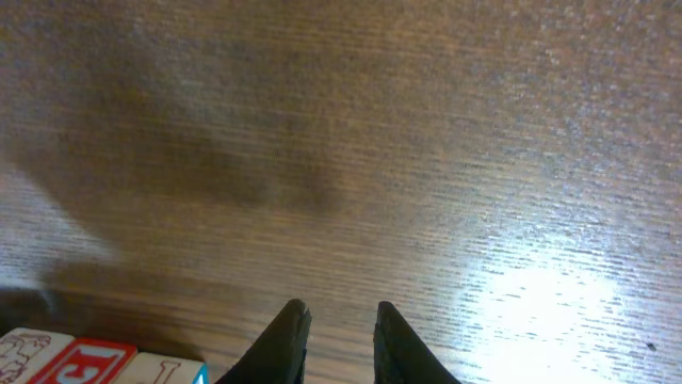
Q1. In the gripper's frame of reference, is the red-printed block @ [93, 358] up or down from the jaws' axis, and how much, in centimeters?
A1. Move 5.4 cm down.

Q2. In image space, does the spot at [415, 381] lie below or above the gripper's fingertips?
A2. In the photo, the spot at [415, 381] is below the gripper's fingertips.

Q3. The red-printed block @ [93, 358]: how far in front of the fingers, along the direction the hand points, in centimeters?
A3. Around 2.9 cm to go.

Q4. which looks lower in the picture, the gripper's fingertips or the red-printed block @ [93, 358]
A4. The red-printed block @ [93, 358] is lower in the picture.

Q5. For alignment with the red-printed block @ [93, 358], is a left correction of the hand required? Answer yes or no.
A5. Yes.

